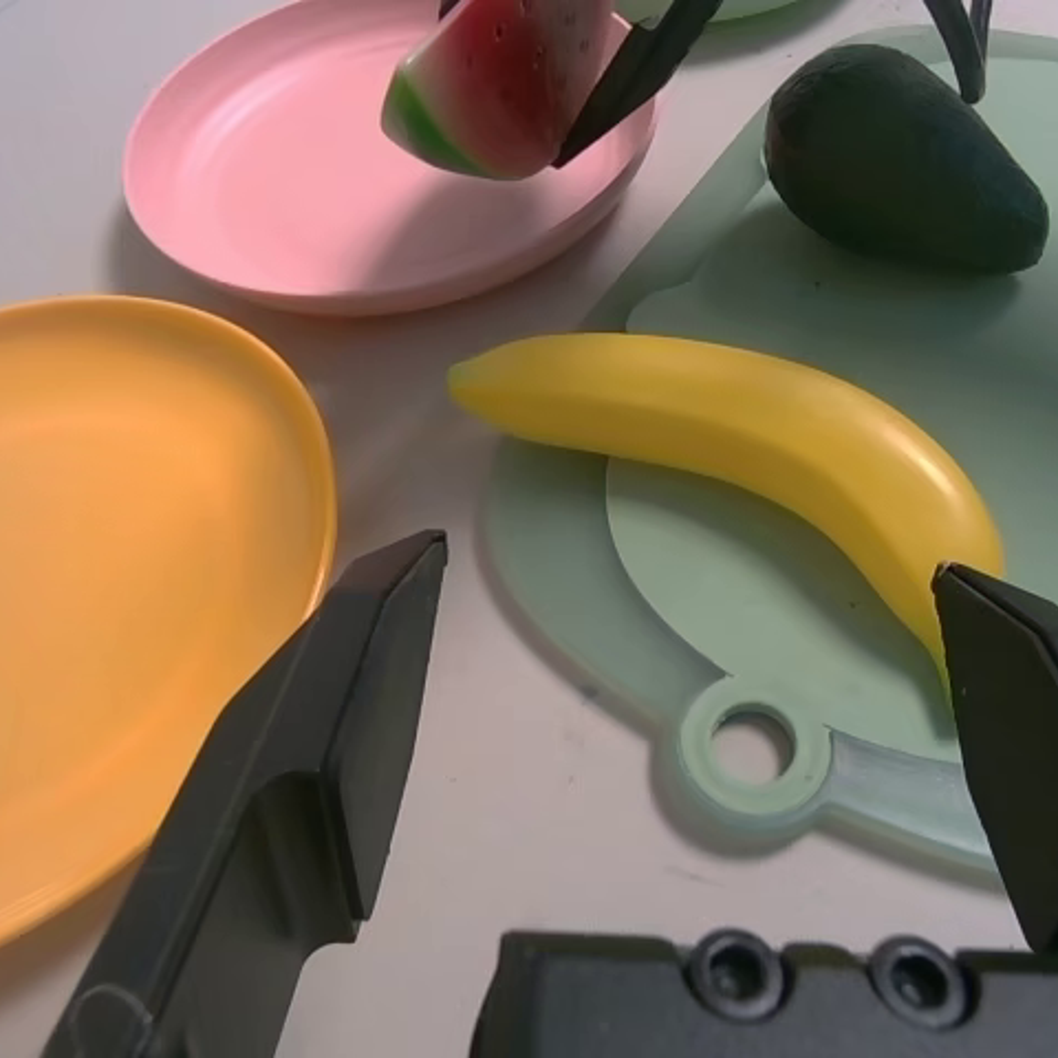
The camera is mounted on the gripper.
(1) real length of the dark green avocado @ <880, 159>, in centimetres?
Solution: 8.7 cm
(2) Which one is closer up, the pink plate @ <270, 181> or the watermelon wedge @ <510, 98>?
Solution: The watermelon wedge
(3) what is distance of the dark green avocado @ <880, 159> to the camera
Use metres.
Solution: 0.258 m
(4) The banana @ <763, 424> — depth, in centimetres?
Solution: 21.5 cm
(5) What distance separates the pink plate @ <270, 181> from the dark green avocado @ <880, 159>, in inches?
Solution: 8.8 in
